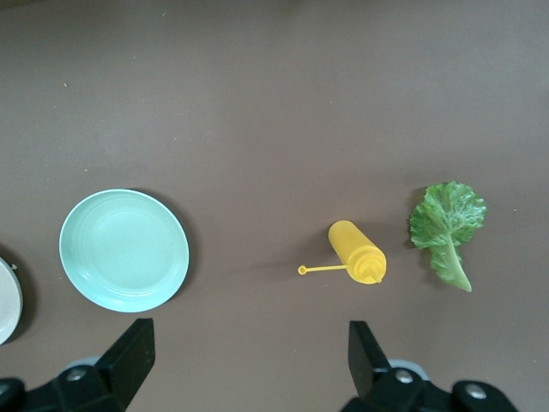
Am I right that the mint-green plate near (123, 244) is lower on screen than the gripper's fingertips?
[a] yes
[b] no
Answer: [b] no
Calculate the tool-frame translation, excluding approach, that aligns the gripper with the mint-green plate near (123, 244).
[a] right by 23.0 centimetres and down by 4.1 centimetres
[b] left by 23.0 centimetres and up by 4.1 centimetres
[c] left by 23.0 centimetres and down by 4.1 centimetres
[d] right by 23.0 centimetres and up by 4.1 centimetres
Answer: [c] left by 23.0 centimetres and down by 4.1 centimetres
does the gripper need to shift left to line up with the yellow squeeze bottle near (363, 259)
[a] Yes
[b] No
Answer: [b] No
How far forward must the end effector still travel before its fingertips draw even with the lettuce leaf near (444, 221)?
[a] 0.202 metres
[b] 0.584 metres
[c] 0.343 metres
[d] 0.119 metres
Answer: [c] 0.343 metres
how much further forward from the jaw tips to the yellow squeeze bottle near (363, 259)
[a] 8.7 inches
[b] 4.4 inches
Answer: [a] 8.7 inches
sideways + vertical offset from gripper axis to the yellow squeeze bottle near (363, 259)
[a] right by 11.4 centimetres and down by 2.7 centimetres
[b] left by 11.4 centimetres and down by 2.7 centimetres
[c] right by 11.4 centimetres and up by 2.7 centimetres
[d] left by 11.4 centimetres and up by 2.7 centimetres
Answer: [a] right by 11.4 centimetres and down by 2.7 centimetres
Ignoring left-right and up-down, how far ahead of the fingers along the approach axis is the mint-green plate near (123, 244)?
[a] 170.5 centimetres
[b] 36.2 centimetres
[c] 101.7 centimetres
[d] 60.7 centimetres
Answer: [b] 36.2 centimetres
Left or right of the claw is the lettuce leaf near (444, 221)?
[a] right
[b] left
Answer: [a] right
